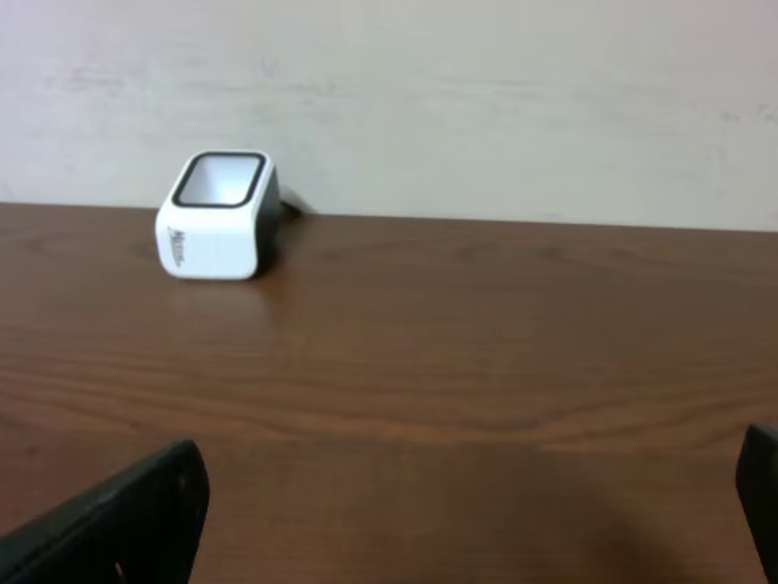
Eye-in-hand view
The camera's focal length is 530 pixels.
The white barcode scanner is how far from the camera?
1: 116.8 centimetres
2: 44.6 centimetres
3: 72.2 centimetres
4: 27.5 centimetres
2
The white barcode scanner on the left side of the tool?
1: No
2: Yes
2
